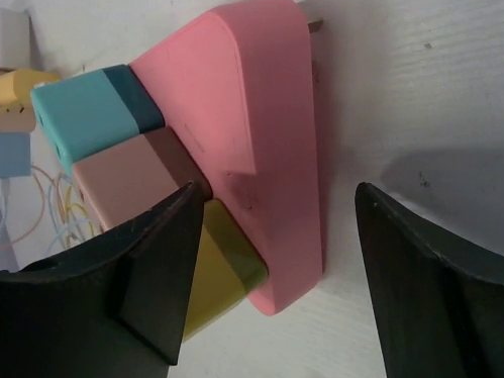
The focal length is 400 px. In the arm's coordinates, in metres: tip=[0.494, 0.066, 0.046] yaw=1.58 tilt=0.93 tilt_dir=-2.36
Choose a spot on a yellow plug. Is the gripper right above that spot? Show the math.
Yellow plug: pixel (13, 86)
Going straight down, the gripper lands at: (279, 191)
Error right in the image: about -0.289 m
Error up in the image: about 0.017 m
Image right, in the arm's axes = (cos(yaw), sin(yaw)) = (cos(1.58), sin(1.58)) = (-0.009, 1.000)
Image up, in the arm's axes = (-sin(yaw), cos(yaw)) = (-1.000, -0.009)
Move = error right * image right + error up * image up = -0.289 * (-0.009, 1.000) + 0.017 * (-1.000, -0.009) = (-0.014, -0.289) m
Goal = tip + move = (0.494, 0.066) + (-0.014, -0.289) = (0.480, -0.223) m
Distance to move = sqrt((-0.014)^2 + (-0.289)^2) = 0.289 m
Lined up (within 0.02 m)? 0.289 >= 0.02, so no
